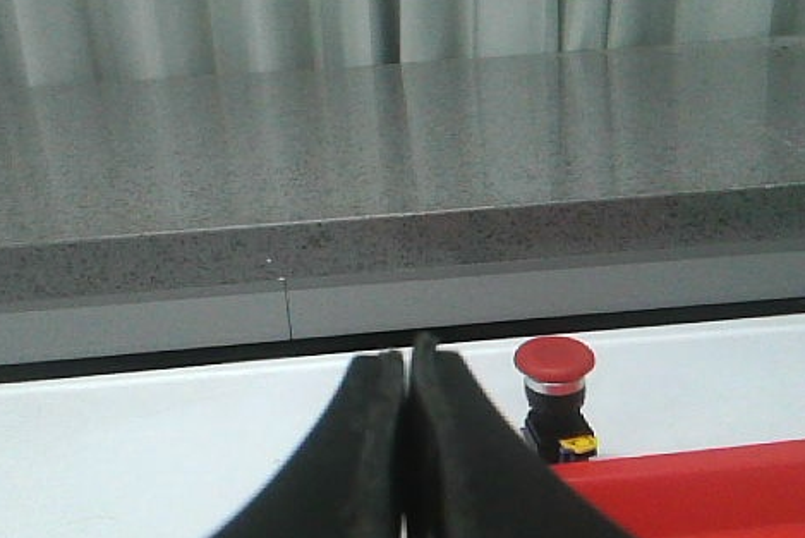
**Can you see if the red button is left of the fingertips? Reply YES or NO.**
NO.

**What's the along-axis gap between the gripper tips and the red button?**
26.0cm.

